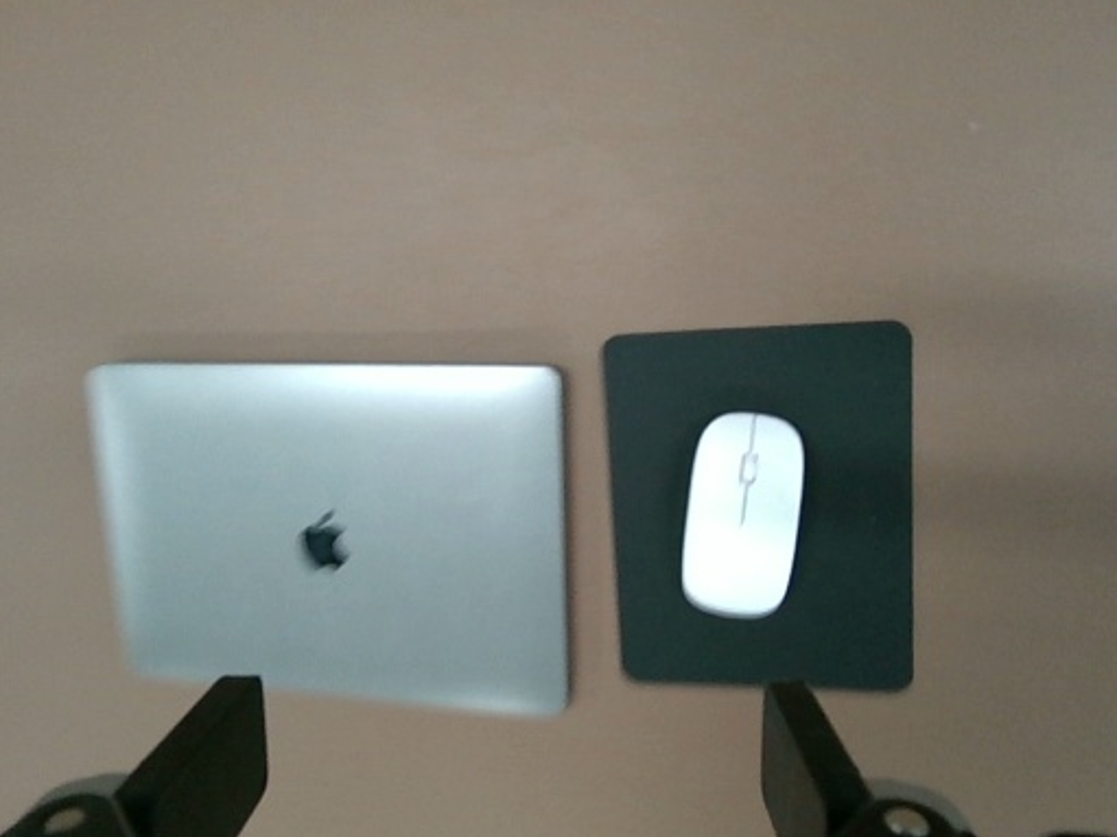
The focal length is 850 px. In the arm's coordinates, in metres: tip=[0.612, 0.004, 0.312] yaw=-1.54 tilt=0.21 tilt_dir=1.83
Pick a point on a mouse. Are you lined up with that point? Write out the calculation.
Mouse: pixel (750, 464)
Going straight down, the gripper lands at: (663, 437)
Offset right in the image ≈ 0.048 m
Offset up in the image ≈ -0.011 m
Image right, in the arm's axes = (cos(yaw), sin(yaw)) = (cos(-1.54), sin(-1.54)) = (0.031, -1.000)
Image up, in the arm's axes = (-sin(yaw), cos(yaw)) = (1.000, 0.031)
Move = offset right × image right + offset up × image up = 0.048 × (0.031, -1.000) + (-0.011) × (1.000, 0.031) = (-0.010, -0.048) m
Target = tip + move = (0.612, 0.004) + (-0.010, -0.048) = (0.602, -0.044) m
Distance to move = √((-0.010)² + (-0.048)²) = 0.049 m
Lined up (within 0.02 m)? 0.049 ≥ 0.02, so no
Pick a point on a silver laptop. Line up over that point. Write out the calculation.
Silver laptop: pixel (344, 529)
Going straight down, the gripper lands at: (663, 437)
Offset right in the image ≈ -0.194 m
Offset up in the image ≈ -0.058 m
Image right, in the arm's axes = (cos(yaw), sin(yaw)) = (cos(-1.54), sin(-1.54)) = (0.031, -1.000)
Image up, in the arm's axes = (-sin(yaw), cos(yaw)) = (1.000, 0.031)
Move = offset right × image right + offset up × image up = -0.194 × (0.031, -1.000) + (-0.058) × (1.000, 0.031) = (-0.064, 0.192) m
Target = tip + move = (0.612, 0.004) + (-0.064, 0.192) = (0.548, 0.196) m
Distance to move = √((-0.064)² + 0.192²) = 0.202 m
Lined up already (within 0.02 m)? 0.202 ≥ 0.02, so no
